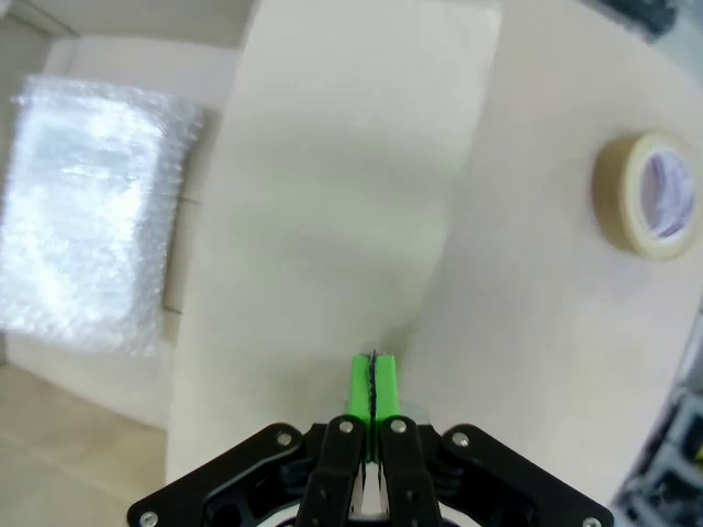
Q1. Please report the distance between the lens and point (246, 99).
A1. 0.16 metres

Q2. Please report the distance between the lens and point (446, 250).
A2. 0.31 metres

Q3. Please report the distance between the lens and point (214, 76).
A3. 0.28 metres

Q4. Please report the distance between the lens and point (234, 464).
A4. 0.09 metres

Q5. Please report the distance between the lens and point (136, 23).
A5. 0.24 metres

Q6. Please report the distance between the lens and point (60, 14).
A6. 0.20 metres

